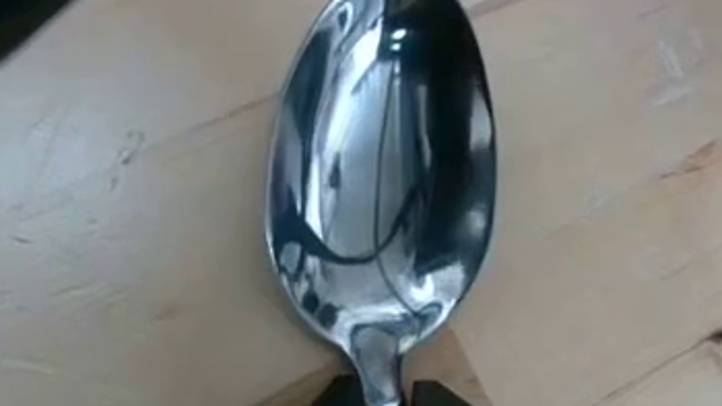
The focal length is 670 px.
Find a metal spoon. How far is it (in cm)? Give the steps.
Location: (380, 159)
Endpoints: (268, 242), (484, 259)
Size in the image = sqrt((484 - 268)**2 + (259 - 242)**2) = 217 px
True size ~ 3.2 cm
Depth = focal length * true size / size in the image = 670 * 3.2 / 217 = 9.9 cm
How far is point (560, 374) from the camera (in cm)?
10.5
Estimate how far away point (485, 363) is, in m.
0.102
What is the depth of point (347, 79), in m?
0.096
